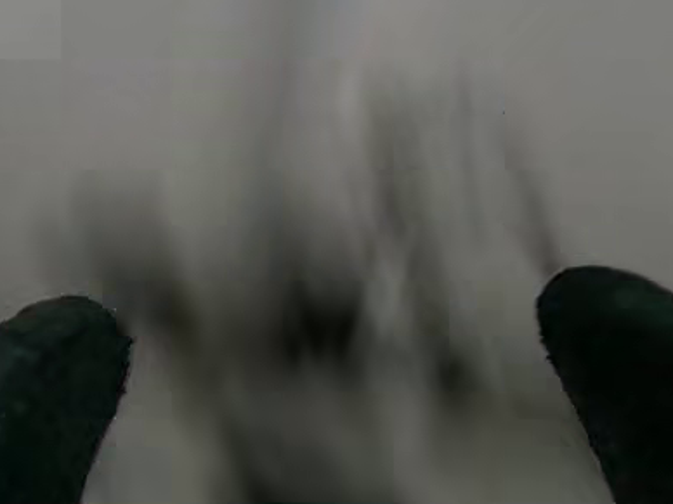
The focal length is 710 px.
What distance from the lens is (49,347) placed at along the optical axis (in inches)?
3.07

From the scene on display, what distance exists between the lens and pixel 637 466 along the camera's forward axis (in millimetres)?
81

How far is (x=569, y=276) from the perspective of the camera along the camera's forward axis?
102 mm

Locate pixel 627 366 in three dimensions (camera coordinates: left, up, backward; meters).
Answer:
(-0.033, -0.013, -0.084)

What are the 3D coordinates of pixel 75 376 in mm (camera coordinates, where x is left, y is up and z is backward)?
(30, -15, -81)

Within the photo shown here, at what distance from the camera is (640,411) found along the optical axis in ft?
0.265

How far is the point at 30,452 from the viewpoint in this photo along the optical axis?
0.222 ft

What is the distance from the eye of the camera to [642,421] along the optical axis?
8.0 cm

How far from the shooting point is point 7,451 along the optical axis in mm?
64

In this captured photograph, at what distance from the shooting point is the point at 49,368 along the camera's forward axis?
76mm

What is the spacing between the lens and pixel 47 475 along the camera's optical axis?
0.071 m
